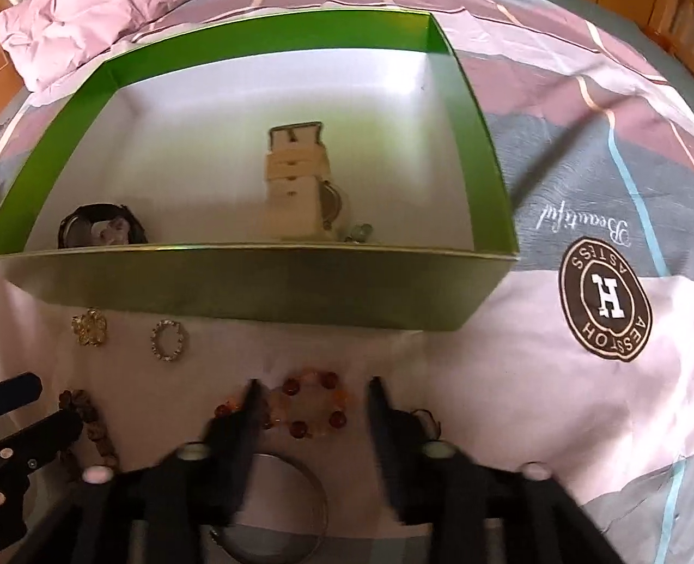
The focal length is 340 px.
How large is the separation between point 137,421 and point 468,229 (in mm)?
189

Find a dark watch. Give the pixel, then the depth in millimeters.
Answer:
(103, 226), 187 millimeters

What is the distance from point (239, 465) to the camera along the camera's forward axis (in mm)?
71

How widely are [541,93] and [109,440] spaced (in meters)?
0.434

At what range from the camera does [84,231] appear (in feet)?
0.585

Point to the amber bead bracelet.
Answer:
[307, 406]

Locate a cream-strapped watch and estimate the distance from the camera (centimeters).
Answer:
(296, 182), 12.7 centimeters

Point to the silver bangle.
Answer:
(269, 515)

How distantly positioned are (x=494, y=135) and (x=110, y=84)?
1.074 ft

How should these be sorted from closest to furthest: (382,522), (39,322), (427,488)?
(427,488), (382,522), (39,322)

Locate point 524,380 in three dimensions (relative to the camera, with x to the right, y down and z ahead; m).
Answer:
(0.090, 0.047, 0.146)

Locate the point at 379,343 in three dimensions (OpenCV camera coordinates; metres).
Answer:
(0.016, 0.029, 0.156)

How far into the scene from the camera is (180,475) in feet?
0.195

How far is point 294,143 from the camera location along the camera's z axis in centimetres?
13.4

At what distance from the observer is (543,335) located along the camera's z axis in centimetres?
15.5

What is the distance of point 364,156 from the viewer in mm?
208

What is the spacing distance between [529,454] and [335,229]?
14.8cm

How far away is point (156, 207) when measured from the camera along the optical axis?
0.653 feet

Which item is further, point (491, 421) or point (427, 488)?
point (491, 421)

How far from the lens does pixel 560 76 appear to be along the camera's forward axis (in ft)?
0.898
